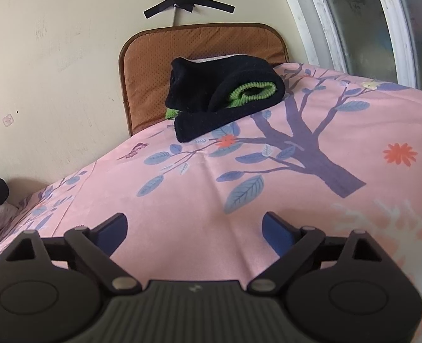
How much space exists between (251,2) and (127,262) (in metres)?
0.538

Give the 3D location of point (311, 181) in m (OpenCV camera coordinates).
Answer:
(0.077, 0.008, 0.167)

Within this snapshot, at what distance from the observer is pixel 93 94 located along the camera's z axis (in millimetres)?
432

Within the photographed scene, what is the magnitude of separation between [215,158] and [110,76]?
325mm

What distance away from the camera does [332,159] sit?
0.175 metres

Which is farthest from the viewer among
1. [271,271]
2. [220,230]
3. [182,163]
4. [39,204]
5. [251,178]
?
[39,204]

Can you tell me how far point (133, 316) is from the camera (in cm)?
4.5

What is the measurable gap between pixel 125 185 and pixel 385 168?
0.293 meters

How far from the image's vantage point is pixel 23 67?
0.357 metres

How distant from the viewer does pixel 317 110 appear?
25.1cm

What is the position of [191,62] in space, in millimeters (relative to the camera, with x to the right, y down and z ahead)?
(-31, -189, 375)

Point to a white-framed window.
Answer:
(356,15)

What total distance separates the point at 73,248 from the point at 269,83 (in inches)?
11.51

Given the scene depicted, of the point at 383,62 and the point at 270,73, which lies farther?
the point at 383,62

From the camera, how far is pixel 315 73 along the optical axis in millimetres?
356

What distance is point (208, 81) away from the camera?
1.106 ft

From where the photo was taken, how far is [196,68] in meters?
0.351

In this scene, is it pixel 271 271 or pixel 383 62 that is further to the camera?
pixel 383 62
